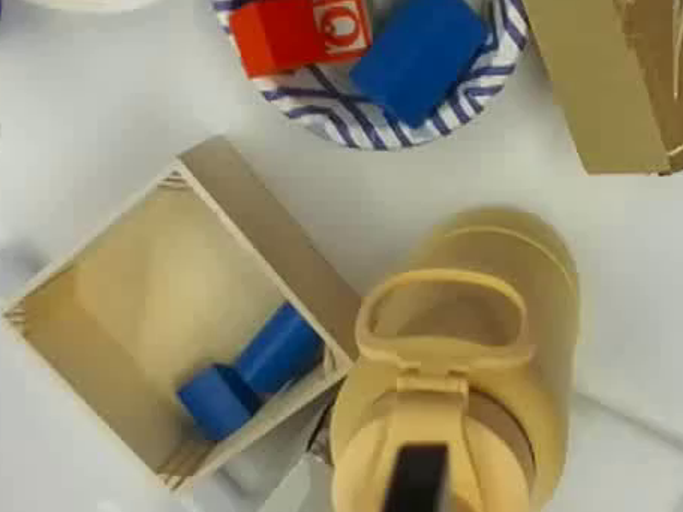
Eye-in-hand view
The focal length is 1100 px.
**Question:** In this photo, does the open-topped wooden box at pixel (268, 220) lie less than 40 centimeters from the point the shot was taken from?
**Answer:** no

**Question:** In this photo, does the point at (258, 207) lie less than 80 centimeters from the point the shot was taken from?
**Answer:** yes

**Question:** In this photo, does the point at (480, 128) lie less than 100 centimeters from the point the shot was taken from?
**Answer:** yes

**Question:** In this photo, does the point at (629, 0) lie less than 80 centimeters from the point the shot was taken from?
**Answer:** yes

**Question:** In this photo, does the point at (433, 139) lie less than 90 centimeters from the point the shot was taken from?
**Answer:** yes

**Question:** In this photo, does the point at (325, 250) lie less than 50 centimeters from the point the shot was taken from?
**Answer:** no

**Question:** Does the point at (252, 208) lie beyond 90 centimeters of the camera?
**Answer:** no

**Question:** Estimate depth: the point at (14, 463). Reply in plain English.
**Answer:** That's 69.4 centimeters.

